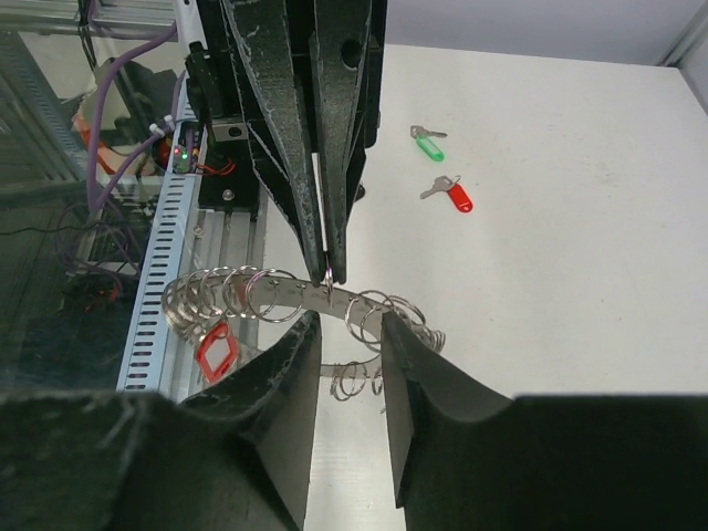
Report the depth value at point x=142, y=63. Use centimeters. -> 73.7 centimeters
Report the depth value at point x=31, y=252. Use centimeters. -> 72.3 centimeters
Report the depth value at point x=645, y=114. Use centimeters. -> 69.0 centimeters
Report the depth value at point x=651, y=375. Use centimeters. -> 46.6 centimeters
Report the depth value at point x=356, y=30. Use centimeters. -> 14.4 centimeters
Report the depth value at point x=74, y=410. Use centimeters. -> 3.3 centimeters
